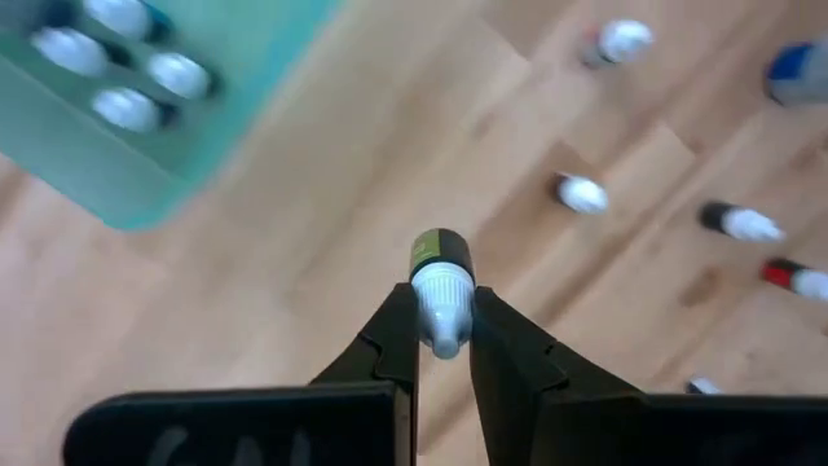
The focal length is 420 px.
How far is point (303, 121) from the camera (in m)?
0.243
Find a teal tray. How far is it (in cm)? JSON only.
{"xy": [127, 174], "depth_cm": 24.4}
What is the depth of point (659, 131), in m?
0.260
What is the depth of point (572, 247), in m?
0.277
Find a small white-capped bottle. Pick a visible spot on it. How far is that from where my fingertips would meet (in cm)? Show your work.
Where the fingertips would meet: at (455, 310), depth ≈ 11.0 cm
Small white-capped bottle: at (582, 194), depth ≈ 22.9 cm
Ahead = object depth - fingertip depth = 22.9 - 11.0 = 11.9 cm
Right of the fingertips ≈ 8.1 cm
Down from the fingertips ≈ -4.2 cm
Straight-line distance = √(ahead² + right² + down²) = √(11.9² + 8.1² + (-4.2)²) = 15.0 cm
